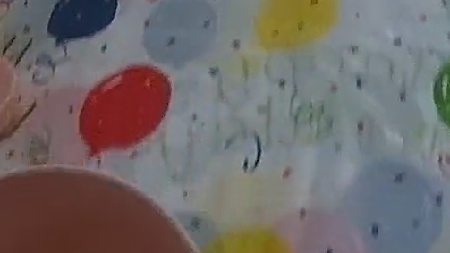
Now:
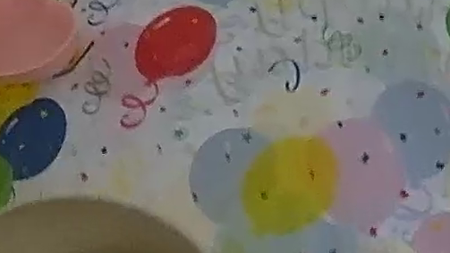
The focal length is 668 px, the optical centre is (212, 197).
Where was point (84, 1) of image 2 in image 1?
[31, 55]
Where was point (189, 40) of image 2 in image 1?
[139, 106]
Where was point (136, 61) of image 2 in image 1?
[80, 127]
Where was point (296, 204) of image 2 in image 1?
out of view
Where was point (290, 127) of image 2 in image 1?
[244, 214]
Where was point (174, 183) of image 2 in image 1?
out of view
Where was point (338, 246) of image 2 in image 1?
out of view
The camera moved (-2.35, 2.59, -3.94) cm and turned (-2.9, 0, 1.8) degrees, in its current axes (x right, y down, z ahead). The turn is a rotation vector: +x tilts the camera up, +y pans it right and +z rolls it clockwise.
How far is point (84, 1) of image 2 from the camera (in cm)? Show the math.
Same point in image 1: (31, 55)
Lens distortion: too large to triangulate
Estimated depth ≈ 37.5 cm
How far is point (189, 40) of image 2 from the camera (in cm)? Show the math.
Same point in image 1: (139, 106)
Lens distortion: small
Corrected for the turn = (139, 106) rotated by (2.9, 0, -1.8) degrees = (135, 74)
Disparity in x = 135 - 189 = -54 px
Pixels from centre = 135 - 212 = -77 px
Depth = (focal length × move right - pixels from centre × move ahead) / disparity = (668 × (-2.35) - (-77) × (-3.94)) / (-54) = (-1569.8 - 303.38) / (-54) = -1873.18 / (-54) = 34.7 cm
